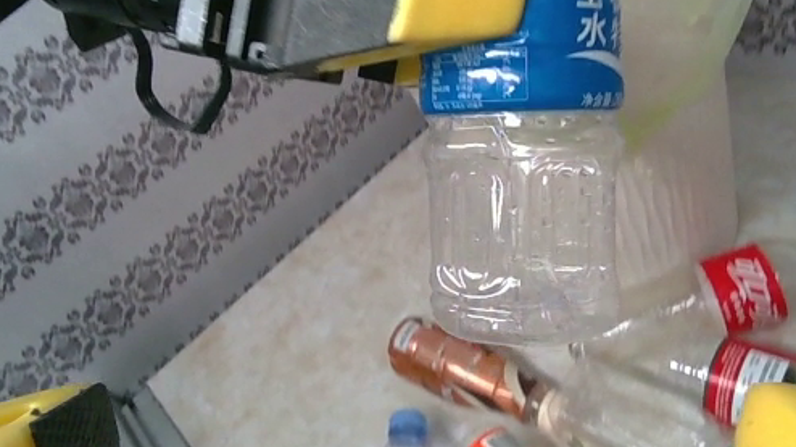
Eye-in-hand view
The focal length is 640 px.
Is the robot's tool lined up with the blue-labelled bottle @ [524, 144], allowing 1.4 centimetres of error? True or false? False
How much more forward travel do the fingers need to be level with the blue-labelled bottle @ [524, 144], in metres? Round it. 0.11 metres
